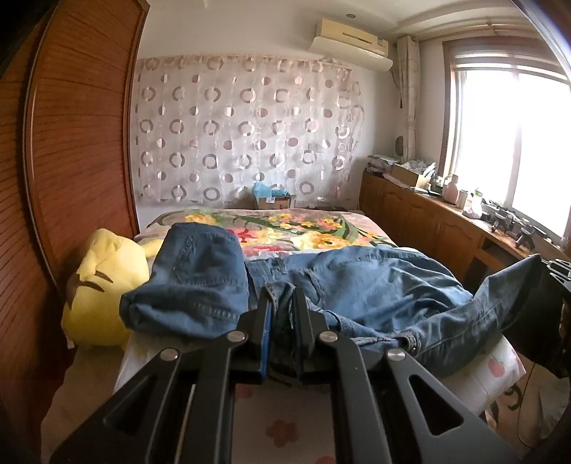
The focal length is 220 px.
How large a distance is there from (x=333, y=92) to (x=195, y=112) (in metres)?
1.288

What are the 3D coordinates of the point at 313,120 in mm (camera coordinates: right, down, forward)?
(278, -1089, 1827)

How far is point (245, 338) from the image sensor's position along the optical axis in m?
0.071

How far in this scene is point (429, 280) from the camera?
1.311 feet

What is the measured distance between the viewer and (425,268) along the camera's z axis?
0.439m

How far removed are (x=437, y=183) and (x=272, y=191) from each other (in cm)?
153.1

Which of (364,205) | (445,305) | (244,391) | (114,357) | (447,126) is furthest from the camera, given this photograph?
(364,205)

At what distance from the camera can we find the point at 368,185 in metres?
2.141

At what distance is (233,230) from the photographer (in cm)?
120.1

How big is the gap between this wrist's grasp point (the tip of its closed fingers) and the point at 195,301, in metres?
0.176

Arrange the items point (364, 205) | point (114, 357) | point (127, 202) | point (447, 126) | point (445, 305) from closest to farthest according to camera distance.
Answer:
1. point (445, 305)
2. point (114, 357)
3. point (127, 202)
4. point (447, 126)
5. point (364, 205)

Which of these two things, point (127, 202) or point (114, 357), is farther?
point (127, 202)

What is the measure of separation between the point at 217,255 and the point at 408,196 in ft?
5.597

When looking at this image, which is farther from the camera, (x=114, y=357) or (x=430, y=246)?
(x=430, y=246)

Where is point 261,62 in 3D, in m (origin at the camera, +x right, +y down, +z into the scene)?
(-0.202, -1.559, 1.486)

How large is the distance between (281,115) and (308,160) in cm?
50.2

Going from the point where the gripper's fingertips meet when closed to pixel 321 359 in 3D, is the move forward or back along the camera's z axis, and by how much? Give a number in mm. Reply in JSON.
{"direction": "back", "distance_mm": 64}

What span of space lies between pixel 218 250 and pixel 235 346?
13.07 inches

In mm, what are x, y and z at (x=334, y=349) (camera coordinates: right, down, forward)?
(17, 38, 66)

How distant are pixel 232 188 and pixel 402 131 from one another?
1.875 m

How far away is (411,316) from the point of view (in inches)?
11.62

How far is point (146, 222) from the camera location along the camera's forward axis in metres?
1.905

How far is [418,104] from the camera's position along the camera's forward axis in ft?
5.193

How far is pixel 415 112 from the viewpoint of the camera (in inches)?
64.08

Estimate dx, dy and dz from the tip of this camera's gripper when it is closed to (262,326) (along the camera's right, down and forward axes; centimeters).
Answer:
(-0.8, -0.1, -5.1)

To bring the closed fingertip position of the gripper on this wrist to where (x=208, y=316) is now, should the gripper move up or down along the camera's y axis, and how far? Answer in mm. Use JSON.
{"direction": "down", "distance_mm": 64}

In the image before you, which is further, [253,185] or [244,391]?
[253,185]
